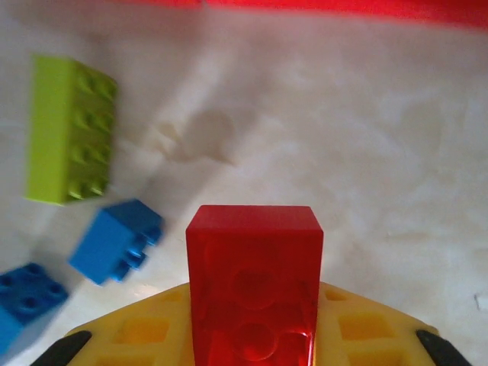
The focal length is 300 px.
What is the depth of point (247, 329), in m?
0.064
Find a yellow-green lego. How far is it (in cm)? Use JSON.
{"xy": [73, 108], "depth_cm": 12.9}
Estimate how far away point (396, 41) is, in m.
0.136
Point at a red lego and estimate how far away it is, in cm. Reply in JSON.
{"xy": [255, 255], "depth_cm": 6.1}
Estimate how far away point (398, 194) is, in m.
0.141
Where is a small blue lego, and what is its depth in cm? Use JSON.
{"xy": [110, 248], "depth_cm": 13.0}
